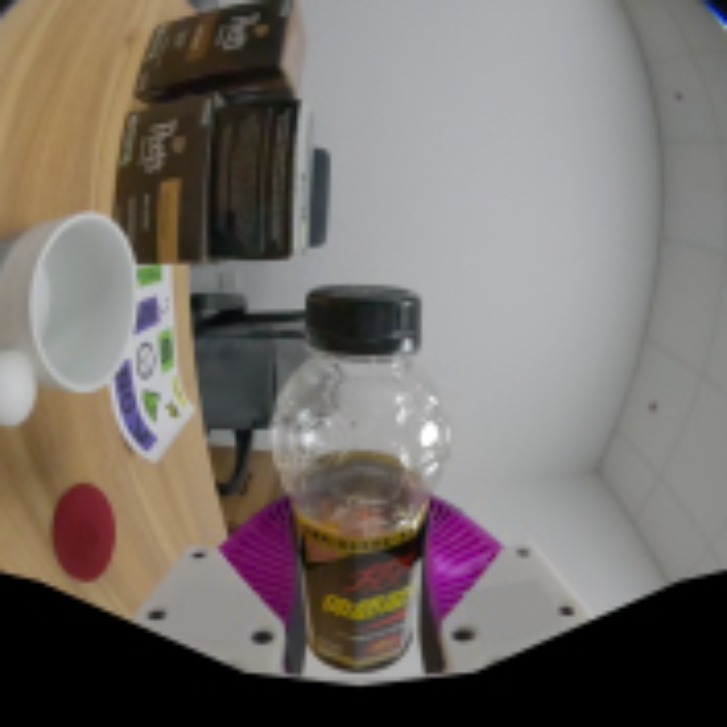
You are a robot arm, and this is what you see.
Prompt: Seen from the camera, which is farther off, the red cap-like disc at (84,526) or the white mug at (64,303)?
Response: the red cap-like disc

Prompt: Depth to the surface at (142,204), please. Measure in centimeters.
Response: around 23.6 cm

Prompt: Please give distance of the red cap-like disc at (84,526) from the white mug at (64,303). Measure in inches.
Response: around 7.2 in

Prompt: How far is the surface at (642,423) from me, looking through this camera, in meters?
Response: around 1.582 m

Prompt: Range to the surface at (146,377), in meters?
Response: around 0.331 m

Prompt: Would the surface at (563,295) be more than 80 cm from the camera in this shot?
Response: yes

